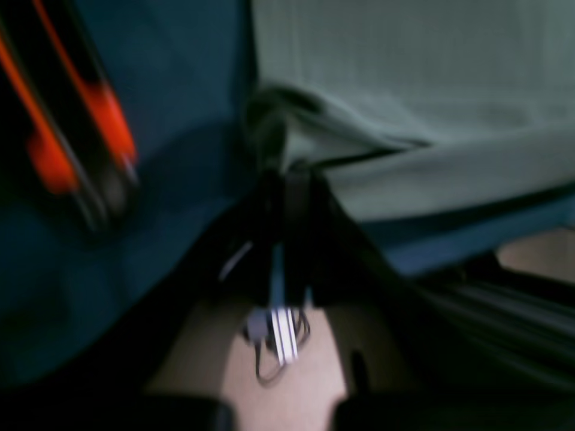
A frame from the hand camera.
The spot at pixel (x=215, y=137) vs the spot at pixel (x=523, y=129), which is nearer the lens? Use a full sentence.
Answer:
Between the spot at pixel (x=215, y=137) and the spot at pixel (x=523, y=129), the lens is nearest to the spot at pixel (x=215, y=137).
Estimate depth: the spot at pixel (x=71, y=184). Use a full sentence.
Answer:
The camera's distance to the spot at pixel (x=71, y=184) comes out to 0.107 meters.
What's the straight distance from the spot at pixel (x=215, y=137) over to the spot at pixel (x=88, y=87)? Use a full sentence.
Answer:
The distance separating the spot at pixel (x=215, y=137) and the spot at pixel (x=88, y=87) is roughly 0.046 meters.
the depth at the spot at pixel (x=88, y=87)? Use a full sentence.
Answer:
The spot at pixel (x=88, y=87) sits 0.104 meters from the camera.
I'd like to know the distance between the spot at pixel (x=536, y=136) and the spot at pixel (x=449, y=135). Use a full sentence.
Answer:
The Euclidean distance from the spot at pixel (x=536, y=136) to the spot at pixel (x=449, y=135) measures 0.067 meters.
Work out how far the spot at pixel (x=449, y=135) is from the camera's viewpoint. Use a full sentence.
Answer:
Relative to the camera, the spot at pixel (x=449, y=135) sits at a depth of 0.169 meters.
